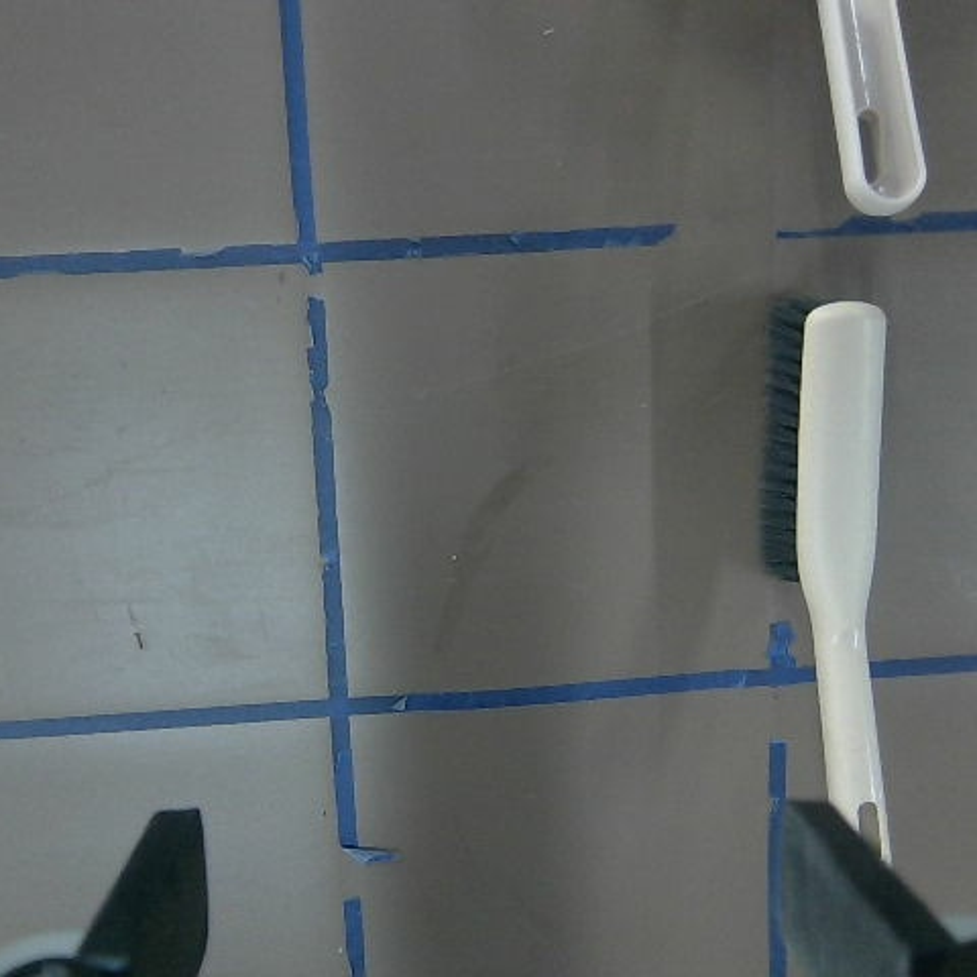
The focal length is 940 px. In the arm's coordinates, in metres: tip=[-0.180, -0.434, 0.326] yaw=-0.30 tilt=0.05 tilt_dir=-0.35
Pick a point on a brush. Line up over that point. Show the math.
Brush: at (825, 347)
Going straight down, the gripper lands at: (406, 528)
Offset right in the image ≈ 0.196 m
Offset up in the image ≈ 0.088 m
Image right, in the arm's axes = (cos(yaw), sin(yaw)) = (cos(-0.30), sin(-0.30)) = (0.955, -0.296)
Image up, in the arm's axes = (-sin(yaw), cos(yaw)) = (0.296, 0.955)
Move = offset right * image right + offset up * image up = 0.196 * (0.955, -0.296) + 0.088 * (0.296, 0.955) = (0.213, 0.026) m
New position = tip + move = (-0.180, -0.434) + (0.213, 0.026) = (0.033, -0.408) m
Length of the move = sqrt(0.213^2 + 0.026^2) = 0.215 m
Lined up to begin with (within 0.02 m)? 0.215 >= 0.02, so no
